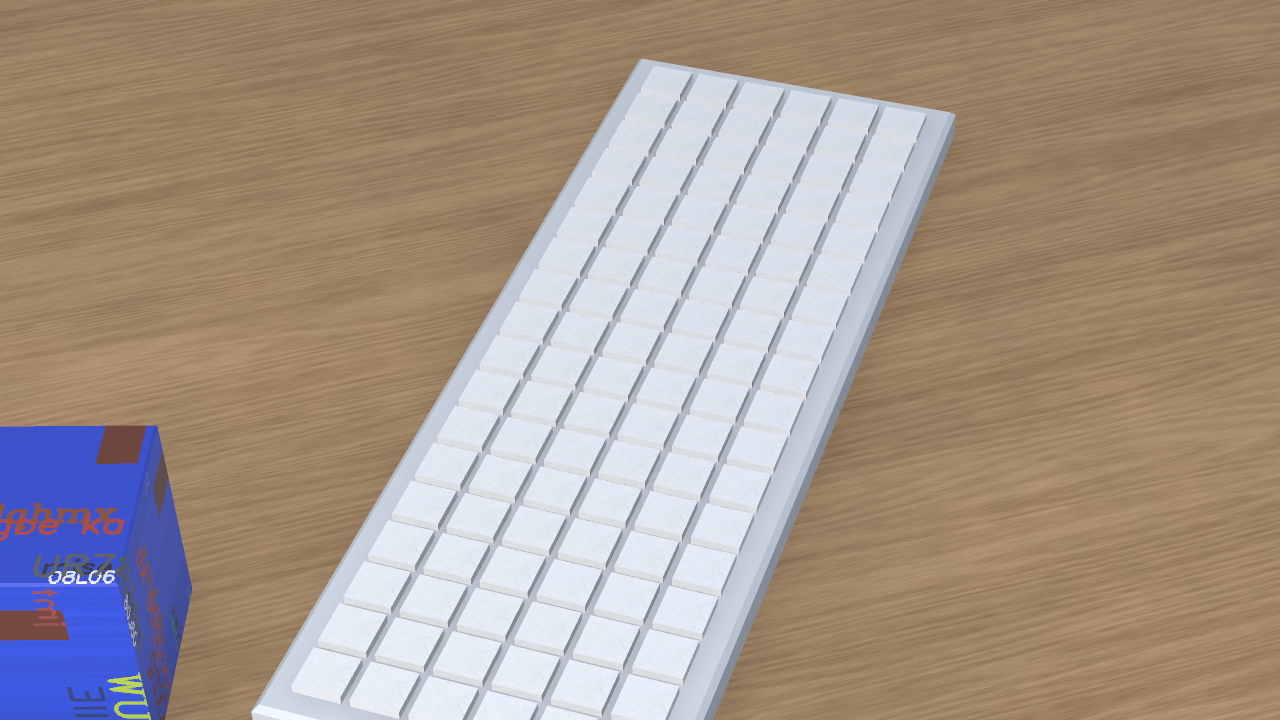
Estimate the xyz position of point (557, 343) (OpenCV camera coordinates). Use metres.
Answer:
(-0.029, -0.006, 0.848)

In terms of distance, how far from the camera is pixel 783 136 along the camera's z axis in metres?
0.934

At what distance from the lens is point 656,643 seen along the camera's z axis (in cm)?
74.2

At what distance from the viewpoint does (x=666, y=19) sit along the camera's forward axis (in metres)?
1.026

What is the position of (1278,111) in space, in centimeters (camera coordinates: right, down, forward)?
(25.2, -9.8, 96.6)

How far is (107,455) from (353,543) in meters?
0.091

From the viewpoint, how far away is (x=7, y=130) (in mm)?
979

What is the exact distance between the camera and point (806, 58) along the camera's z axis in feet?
3.287

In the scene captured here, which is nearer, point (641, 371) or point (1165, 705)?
point (1165, 705)

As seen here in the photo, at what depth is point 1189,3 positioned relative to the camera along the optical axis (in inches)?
40.36

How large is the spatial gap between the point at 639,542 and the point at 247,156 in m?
0.279

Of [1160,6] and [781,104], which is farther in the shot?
[1160,6]

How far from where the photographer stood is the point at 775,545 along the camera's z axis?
0.778 metres

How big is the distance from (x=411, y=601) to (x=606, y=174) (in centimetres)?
22.4

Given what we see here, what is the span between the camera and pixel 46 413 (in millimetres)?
852

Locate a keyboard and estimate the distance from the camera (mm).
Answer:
(629, 417), 817 mm

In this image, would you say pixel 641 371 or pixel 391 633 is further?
pixel 641 371

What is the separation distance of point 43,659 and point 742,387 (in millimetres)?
251
